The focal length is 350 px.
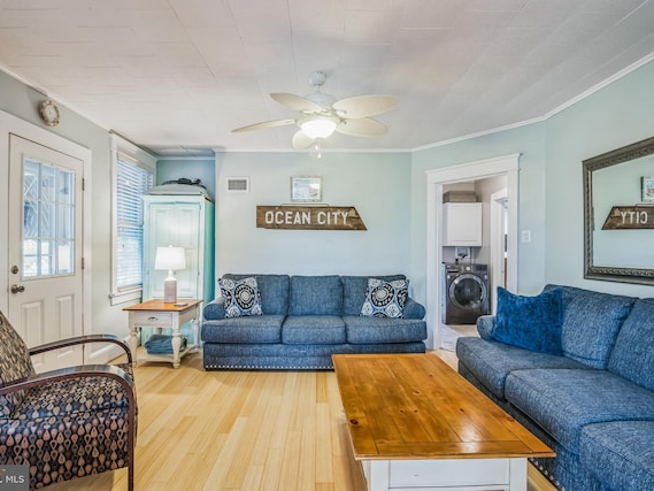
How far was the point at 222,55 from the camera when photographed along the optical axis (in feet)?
7.37

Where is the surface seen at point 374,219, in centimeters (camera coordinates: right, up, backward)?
(58, 33, -442)

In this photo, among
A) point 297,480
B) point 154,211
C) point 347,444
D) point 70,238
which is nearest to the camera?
point 297,480

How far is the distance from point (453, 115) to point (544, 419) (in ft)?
8.41

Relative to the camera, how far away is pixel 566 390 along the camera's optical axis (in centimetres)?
186

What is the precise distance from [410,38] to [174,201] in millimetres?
3070

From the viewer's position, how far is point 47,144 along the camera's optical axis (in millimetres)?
2802

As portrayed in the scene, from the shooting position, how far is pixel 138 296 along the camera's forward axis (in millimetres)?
4222

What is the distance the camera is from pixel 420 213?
4.33m

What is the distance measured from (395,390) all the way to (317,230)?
267 cm

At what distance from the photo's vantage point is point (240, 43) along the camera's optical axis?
83.0 inches

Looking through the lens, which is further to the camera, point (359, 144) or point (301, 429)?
point (359, 144)

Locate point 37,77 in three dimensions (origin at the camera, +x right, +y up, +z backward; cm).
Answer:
(-212, 122, -253)

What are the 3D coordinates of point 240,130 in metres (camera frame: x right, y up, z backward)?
(-0.62, 0.82, -2.52)

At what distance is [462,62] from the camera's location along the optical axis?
237cm

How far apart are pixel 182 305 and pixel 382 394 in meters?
2.44

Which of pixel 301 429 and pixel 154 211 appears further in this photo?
pixel 154 211

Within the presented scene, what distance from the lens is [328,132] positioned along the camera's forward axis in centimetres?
243

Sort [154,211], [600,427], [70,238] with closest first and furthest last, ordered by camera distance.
[600,427]
[70,238]
[154,211]

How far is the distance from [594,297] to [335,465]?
6.68 feet

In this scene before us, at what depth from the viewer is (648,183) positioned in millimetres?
2341

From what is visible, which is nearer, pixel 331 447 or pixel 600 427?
pixel 600 427

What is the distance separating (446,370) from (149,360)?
287cm
